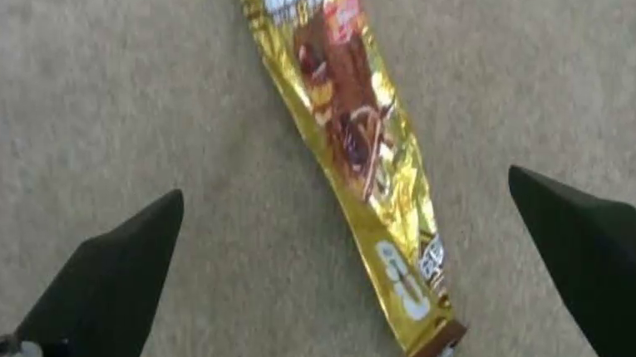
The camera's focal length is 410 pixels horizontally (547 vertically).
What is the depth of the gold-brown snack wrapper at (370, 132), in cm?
23.0
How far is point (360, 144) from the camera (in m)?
0.222
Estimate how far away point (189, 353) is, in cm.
18.9
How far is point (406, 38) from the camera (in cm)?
27.4
